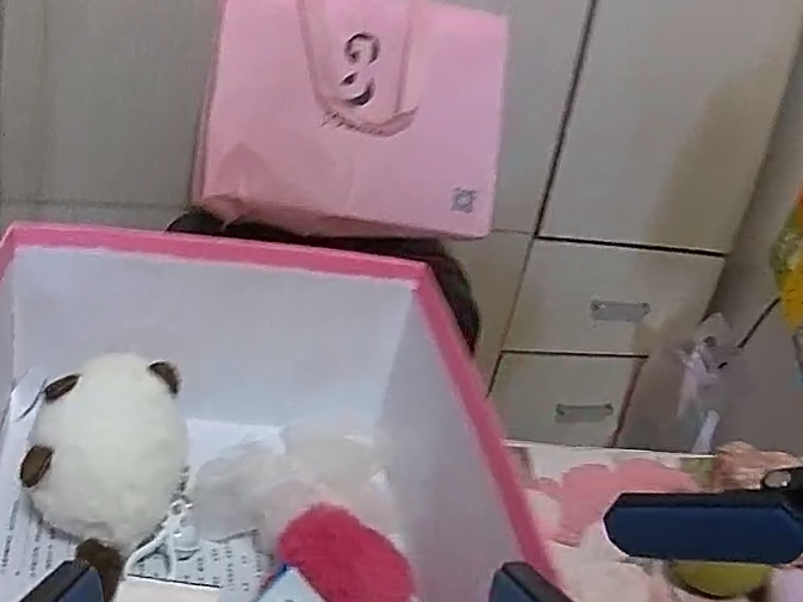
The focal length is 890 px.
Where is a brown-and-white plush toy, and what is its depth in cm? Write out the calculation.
Location: (107, 455)
Edges: (81, 539), (137, 355)
Size in pixels = √((137 - 81)² + (539 - 355)²) = 192 px
Physical size ≈ 8.0 cm
Depth = focal length × physical size / size in pixels = 890 × 8.0 / 192 = 37.1 cm
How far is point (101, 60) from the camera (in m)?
0.93
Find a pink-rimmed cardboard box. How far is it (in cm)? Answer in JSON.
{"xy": [273, 337], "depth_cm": 43.4}
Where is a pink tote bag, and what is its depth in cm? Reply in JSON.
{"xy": [352, 111], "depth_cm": 88.8}
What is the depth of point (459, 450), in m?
0.35
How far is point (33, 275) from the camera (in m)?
0.41
